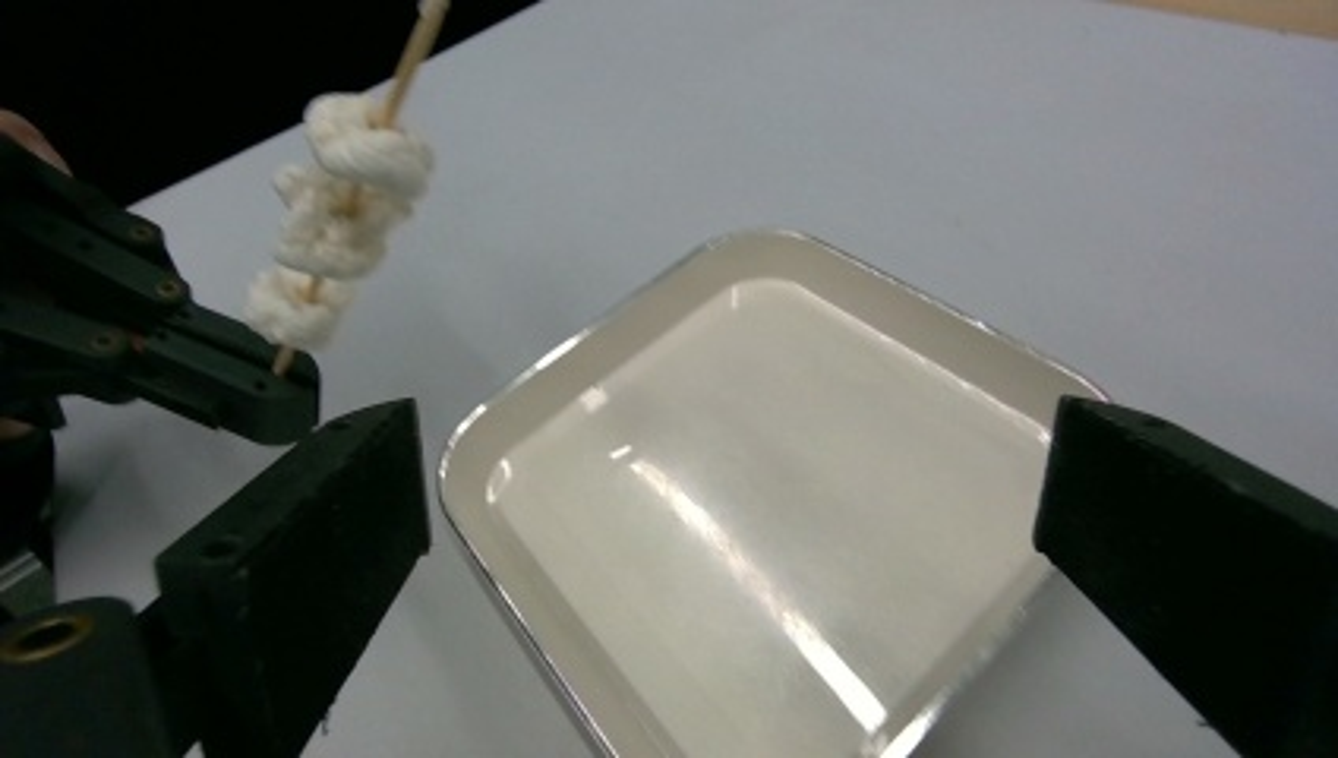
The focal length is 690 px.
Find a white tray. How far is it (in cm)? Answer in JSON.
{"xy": [740, 487], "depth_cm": 19.8}
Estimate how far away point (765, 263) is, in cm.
24.9
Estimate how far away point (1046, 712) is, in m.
0.149
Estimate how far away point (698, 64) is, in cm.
38.1
